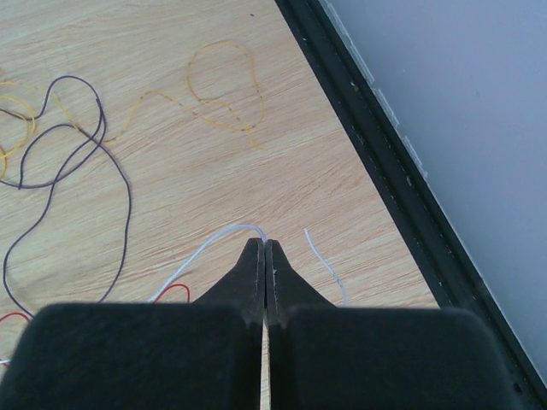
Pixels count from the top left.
Which one is deeper in the image, the spot at pixel (x=450, y=50) or the spot at pixel (x=200, y=51)? Answer in a sentence.
I think the spot at pixel (x=200, y=51).

Camera-to-spot at pixel (x=404, y=65) range? Report lengths in centimeters. No need to be exact. Answer in a sentence.
The spot at pixel (x=404, y=65) sits about 35 cm away.

Could you estimate how far the spot at pixel (x=130, y=248) is from the camera? Report lengths in centimeters. No need to be exact. Answer in a sentence.
The camera is 33 cm from the spot at pixel (x=130, y=248).

What distance is the spot at pixel (x=56, y=94) from the camera at? Report lengths in centimeters. No need to be exact. Tell me briefly.
About 36 cm.

